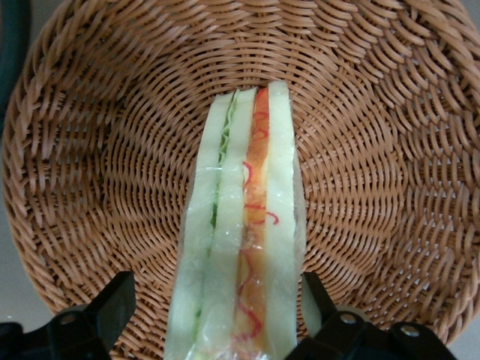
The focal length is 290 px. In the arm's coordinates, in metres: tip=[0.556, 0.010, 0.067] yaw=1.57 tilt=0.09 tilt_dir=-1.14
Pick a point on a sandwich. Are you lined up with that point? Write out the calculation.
Sandwich: pixel (240, 240)
Spot straight below the gripper: (231, 240)
Offset right in the image ≈ 0.015 m
Offset up in the image ≈ 0.036 m
Image right, in the arm's axes = (cos(yaw), sin(yaw)) = (cos(1.57), sin(1.57)) = (0.001, 1.000)
Image up, in the arm's axes = (-sin(yaw), cos(yaw)) = (-1.000, 0.001)
Move = offset right × image right + offset up × image up = 0.015 × (0.001, 1.000) + 0.036 × (-1.000, 0.001) = (-0.036, 0.015) m
New position = tip + move = (0.556, 0.010) + (-0.036, 0.015) = (0.520, 0.025) m
Distance to move = √((-0.036)² + 0.015²) = 0.039 m
Lined up (within 0.02 m)? 0.039 ≥ 0.02, so no
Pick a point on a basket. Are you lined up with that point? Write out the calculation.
Basket: pixel (390, 149)
Spot straight below the gripper: (231, 240)
Offset right in the image ≈ 0.108 m
Offset up in the image ≈ 0.066 m
Image right, in the arm's axes = (cos(yaw), sin(yaw)) = (cos(1.57), sin(1.57)) = (0.001, 1.000)
Image up, in the arm's axes = (-sin(yaw), cos(yaw)) = (-1.000, 0.001)
Move = offset right × image right + offset up × image up = 0.108 × (0.001, 1.000) + 0.066 × (-1.000, 0.001) = (-0.066, 0.108) m
New position = tip + move = (0.556, 0.010) + (-0.066, 0.108) = (0.490, 0.118) m
Distance to move = √((-0.066)² + 0.108²) = 0.127 m
Lined up (within 0.02 m)? 0.127 ≥ 0.02, so no
